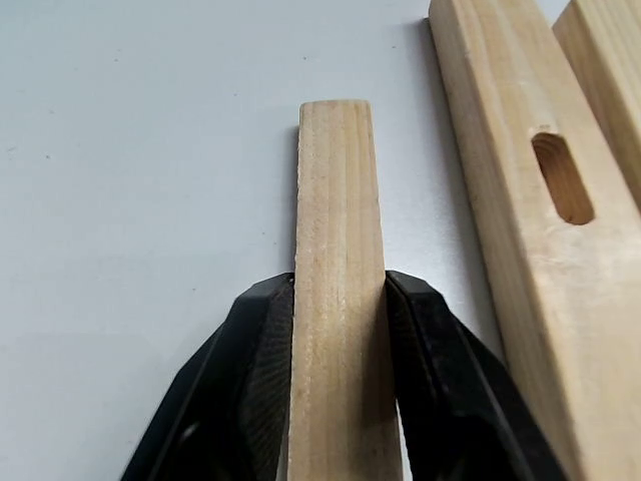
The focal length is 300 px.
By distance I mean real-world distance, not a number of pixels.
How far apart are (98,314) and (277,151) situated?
0.252 ft

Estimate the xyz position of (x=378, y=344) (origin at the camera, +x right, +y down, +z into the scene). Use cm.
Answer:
(1.2, 2.2, 8.1)

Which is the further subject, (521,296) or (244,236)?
(244,236)

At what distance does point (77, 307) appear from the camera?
0.294ft

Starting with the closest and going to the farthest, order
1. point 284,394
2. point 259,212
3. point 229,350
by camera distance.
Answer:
point 229,350, point 284,394, point 259,212

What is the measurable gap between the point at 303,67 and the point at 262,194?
59 mm

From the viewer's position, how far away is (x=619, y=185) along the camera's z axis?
0.085 meters

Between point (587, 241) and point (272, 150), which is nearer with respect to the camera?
point (587, 241)

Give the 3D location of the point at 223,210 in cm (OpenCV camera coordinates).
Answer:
(-3.6, -1.7, 10.2)

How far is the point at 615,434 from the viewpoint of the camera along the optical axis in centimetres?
6.4

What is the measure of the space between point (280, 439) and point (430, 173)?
96mm

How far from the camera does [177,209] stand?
3.99 inches

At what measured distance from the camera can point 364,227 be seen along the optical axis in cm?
9.2

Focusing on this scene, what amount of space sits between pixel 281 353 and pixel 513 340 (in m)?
0.063

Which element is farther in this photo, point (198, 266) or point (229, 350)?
point (198, 266)

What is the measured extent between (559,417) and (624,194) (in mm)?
64

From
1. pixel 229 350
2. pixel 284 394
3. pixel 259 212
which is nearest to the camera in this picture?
pixel 229 350

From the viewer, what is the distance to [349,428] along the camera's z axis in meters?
0.074

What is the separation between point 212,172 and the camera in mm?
107

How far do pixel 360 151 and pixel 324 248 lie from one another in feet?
0.119

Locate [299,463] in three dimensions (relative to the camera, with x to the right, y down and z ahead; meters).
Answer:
(-0.007, 0.047, 0.071)

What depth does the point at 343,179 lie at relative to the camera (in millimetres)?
98

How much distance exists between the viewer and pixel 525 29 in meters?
0.108
